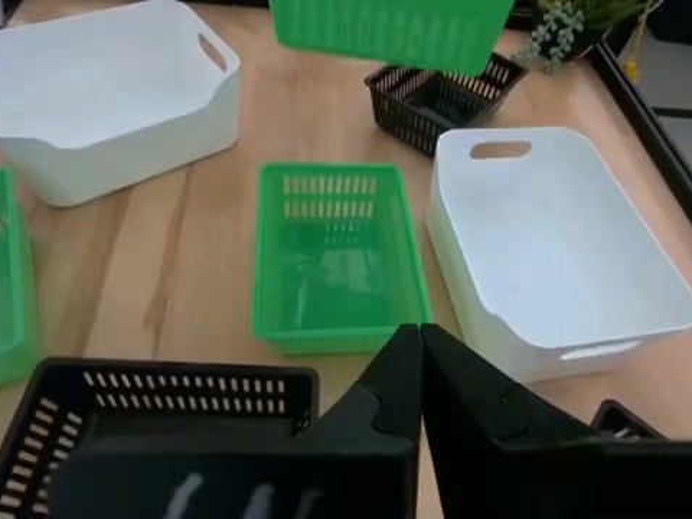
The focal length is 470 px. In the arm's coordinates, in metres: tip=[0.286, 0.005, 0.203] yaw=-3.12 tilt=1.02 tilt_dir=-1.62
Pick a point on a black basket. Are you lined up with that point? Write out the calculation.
Black basket: at (156, 420)
Spot straight below the gripper: (355, 507)
Gap right in the picture: about -0.122 m
Gap up in the picture: about 0.045 m
Picture right, in the arm's axes = (cos(yaw), sin(yaw)) = (cos(-3.12), sin(-3.12)) = (-1.000, -0.022)
Picture up, in the arm's axes = (-sin(yaw), cos(yaw)) = (0.022, -1.000)
Move = gap right * picture right + gap up * picture up = -0.122 * (-1.000, -0.022) + 0.045 * (0.022, -1.000) = (0.123, -0.042) m
Goal = tip + move = (0.286, 0.005) + (0.123, -0.042) = (0.409, -0.037) m
Distance to move = sqrt(0.123^2 + (-0.042)^2) = 0.130 m
Lined up (within 0.02 m)? 0.130 >= 0.02, so no
